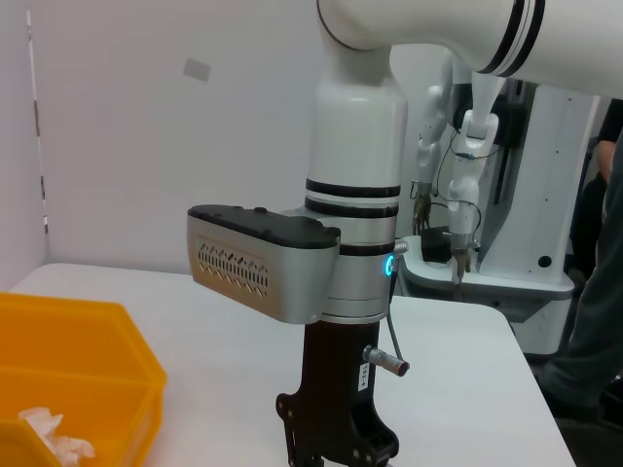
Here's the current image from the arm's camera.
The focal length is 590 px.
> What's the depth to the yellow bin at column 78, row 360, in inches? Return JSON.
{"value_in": 17.7}
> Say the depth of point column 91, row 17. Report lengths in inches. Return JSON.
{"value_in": 26.8}
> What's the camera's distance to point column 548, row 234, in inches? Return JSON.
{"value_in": 76.6}
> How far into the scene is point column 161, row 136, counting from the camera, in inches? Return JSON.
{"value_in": 28.5}
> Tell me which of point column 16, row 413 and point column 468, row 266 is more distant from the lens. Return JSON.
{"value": "point column 468, row 266"}
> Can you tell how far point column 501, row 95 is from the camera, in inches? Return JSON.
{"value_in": 75.1}
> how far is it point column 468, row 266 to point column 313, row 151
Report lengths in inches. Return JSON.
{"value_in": 65.3}
